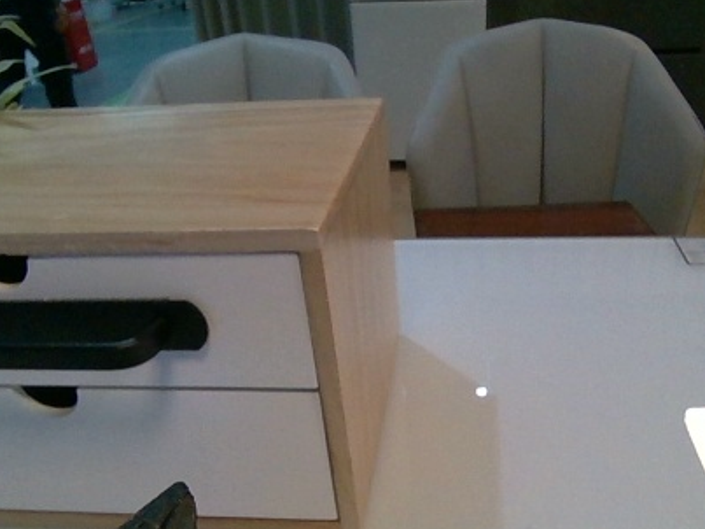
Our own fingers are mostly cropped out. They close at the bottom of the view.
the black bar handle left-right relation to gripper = left
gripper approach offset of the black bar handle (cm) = 22.9
